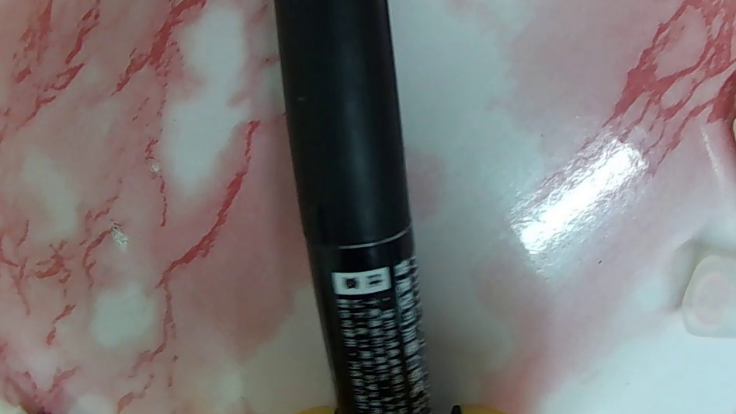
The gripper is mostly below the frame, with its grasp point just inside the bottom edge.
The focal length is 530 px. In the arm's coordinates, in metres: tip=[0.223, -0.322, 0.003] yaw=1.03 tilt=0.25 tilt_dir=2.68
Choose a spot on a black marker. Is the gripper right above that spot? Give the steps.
Black marker: at (332, 11)
Going straight down, the gripper lands at: (368, 408)
Offset right in the picture: about -0.003 m
Offset up in the picture: about 0.069 m
Picture right, in the arm's axes = (cos(yaw), sin(yaw)) = (cos(1.03), sin(1.03)) = (0.515, 0.857)
Picture up, in the arm's axes = (-sin(yaw), cos(yaw)) = (-0.857, 0.515)
Move = offset right * picture right + offset up * picture up = -0.003 * (0.515, 0.857) + 0.069 * (-0.857, 0.515) = (-0.061, 0.033) m
New position = tip + move = (0.223, -0.322) + (-0.061, 0.033) = (0.162, -0.289) m
Length of the move = sqrt((-0.061)^2 + 0.033^2) = 0.069 m
Lined up (within 0.02 m)? 0.069 >= 0.02, so no
